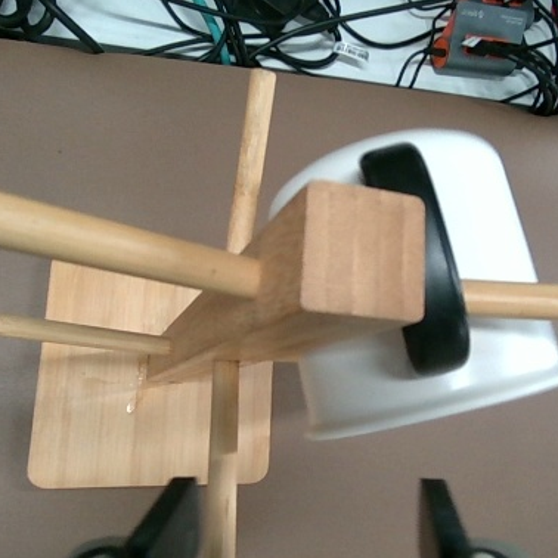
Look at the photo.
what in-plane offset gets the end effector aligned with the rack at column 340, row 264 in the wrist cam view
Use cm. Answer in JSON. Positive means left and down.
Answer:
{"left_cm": -1.0, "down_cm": -7.5}
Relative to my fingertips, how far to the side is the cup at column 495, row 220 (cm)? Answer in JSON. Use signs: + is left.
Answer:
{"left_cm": -5.7}
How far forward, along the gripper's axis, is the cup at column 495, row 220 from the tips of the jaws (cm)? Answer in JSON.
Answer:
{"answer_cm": 1.9}
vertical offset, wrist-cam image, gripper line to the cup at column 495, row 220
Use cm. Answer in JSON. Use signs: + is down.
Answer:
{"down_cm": -8.7}
